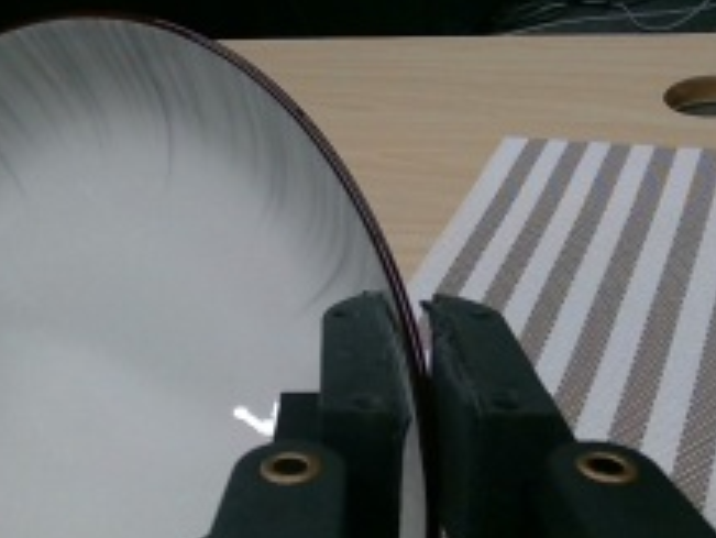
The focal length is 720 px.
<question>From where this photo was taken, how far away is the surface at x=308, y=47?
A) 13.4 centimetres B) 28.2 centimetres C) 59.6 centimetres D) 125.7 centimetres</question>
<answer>C) 59.6 centimetres</answer>
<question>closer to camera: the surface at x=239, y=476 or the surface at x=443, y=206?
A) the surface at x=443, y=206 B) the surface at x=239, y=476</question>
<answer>B) the surface at x=239, y=476</answer>
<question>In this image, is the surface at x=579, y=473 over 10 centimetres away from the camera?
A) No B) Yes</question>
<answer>A) No</answer>
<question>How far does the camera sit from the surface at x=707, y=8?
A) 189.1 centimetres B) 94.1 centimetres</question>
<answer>A) 189.1 centimetres</answer>
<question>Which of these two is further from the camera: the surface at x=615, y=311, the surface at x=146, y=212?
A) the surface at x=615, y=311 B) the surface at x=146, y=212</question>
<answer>A) the surface at x=615, y=311</answer>
